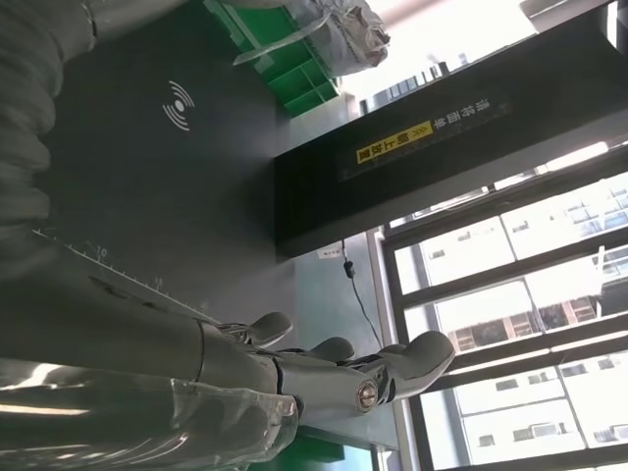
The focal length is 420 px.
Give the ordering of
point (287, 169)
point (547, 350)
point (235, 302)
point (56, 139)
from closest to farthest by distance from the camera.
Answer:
point (56, 139)
point (235, 302)
point (287, 169)
point (547, 350)

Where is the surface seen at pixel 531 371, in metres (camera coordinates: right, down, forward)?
(1.366, 0.854, 2.556)

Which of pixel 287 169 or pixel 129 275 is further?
pixel 287 169

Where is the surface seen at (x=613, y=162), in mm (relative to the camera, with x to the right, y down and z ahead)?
(1916, -468, 2581)

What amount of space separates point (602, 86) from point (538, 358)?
2.618m

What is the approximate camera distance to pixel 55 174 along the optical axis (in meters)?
0.277

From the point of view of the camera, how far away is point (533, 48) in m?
0.440

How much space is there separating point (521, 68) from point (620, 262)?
2653 mm

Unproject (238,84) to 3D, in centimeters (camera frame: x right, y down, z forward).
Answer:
(-9.9, -20.1, 57.1)

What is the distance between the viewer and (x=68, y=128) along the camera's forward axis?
11.78 inches

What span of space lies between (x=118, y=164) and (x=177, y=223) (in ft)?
0.215

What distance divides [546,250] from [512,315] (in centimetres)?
49.4

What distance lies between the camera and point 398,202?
1.457 ft

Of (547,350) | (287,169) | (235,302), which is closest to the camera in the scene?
(235,302)

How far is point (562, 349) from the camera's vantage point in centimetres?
249.6

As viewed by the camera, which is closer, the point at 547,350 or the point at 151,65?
the point at 151,65

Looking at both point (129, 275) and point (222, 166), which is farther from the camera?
point (222, 166)

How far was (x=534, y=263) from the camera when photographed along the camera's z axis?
2.772 m

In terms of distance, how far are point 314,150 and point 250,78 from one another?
6.48 inches

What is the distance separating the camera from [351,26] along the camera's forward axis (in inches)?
22.33

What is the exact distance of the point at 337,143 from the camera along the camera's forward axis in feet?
1.733

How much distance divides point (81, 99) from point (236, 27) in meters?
0.351

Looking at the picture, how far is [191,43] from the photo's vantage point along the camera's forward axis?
49.7 cm
